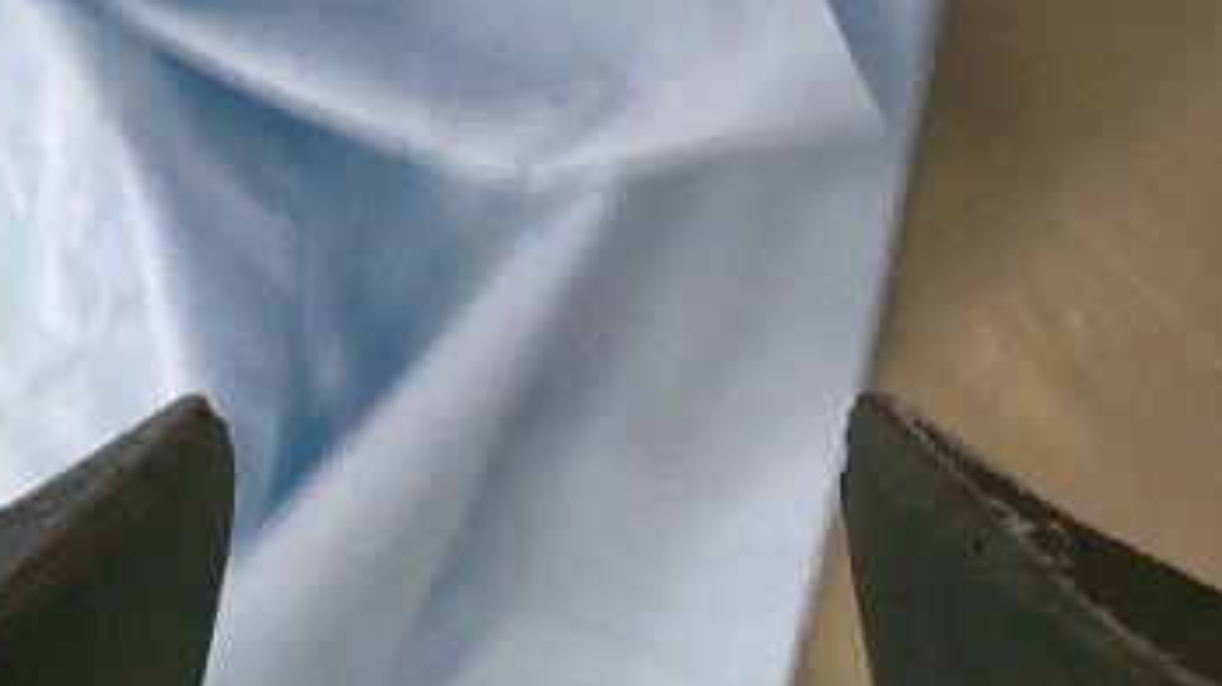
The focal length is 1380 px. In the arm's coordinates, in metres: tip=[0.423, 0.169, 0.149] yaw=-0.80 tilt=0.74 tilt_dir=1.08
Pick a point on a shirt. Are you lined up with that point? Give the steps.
Shirt: pixel (435, 113)
Spot straight below the gripper: (716, 226)
Gap right in the picture: about -0.045 m
Gap up in the picture: about 0.024 m
Picture right, in the arm's axes = (cos(yaw), sin(yaw)) = (cos(-0.80), sin(-0.80)) = (0.697, -0.717)
Picture up, in the arm's axes = (-sin(yaw), cos(yaw)) = (0.717, 0.697)
Move = gap right * picture right + gap up * picture up = -0.045 * (0.697, -0.717) + 0.024 * (0.717, 0.697) = (-0.014, 0.049) m
Target = tip + move = (0.423, 0.169) + (-0.014, 0.049) = (0.409, 0.218) m
Distance to move = sqrt((-0.014)^2 + 0.049^2) = 0.051 m
Lined up (within 0.02 m)? 0.051 >= 0.02, so no
